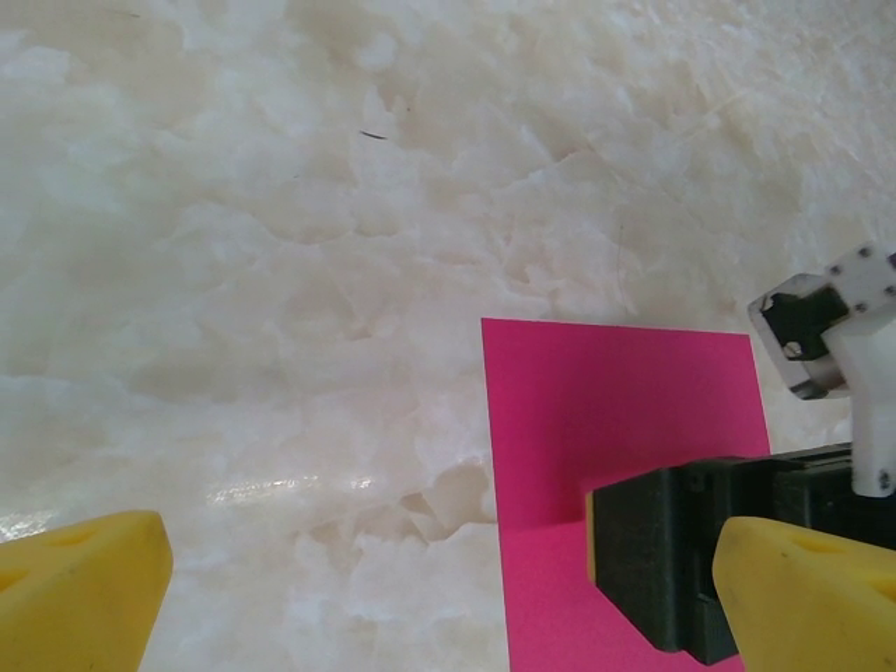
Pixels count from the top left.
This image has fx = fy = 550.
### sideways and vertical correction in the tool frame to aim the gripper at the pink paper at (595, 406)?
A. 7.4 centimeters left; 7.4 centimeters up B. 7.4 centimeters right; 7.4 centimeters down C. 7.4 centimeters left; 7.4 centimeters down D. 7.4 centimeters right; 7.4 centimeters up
B

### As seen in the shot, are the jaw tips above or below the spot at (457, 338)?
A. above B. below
B

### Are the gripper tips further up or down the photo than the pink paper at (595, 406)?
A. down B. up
A

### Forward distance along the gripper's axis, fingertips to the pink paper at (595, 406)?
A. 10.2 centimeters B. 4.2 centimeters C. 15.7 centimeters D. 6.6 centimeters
C

